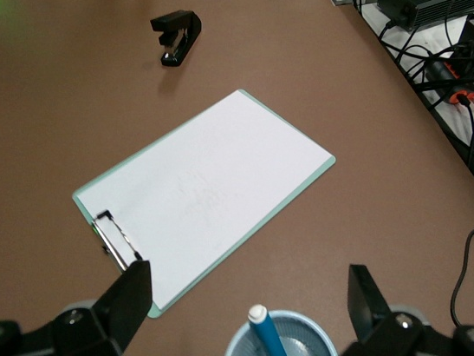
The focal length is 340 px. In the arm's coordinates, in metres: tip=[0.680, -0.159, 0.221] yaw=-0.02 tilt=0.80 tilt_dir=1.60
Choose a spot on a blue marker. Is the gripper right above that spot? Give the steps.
Blue marker: at (266, 334)
Where the gripper would land: (268, 323)
Error right in the image: about -0.002 m
Error up in the image: about -0.006 m
Image right, in the arm's axes = (cos(yaw), sin(yaw)) = (cos(-0.02), sin(-0.02)) = (1.000, -0.020)
Image up, in the arm's axes = (-sin(yaw), cos(yaw)) = (0.020, 1.000)
Move = error right * image right + error up * image up = -0.002 * (1.000, -0.020) + (-0.006) * (0.020, 1.000) = (-0.002, -0.006) m
Target = tip + move = (0.680, -0.159) + (-0.002, -0.006) = (0.678, -0.165) m
Length of the move = sqrt((-0.002)^2 + (-0.006)^2) = 0.006 m
Lined up (within 0.02 m)? 0.006 < 0.02, so yes
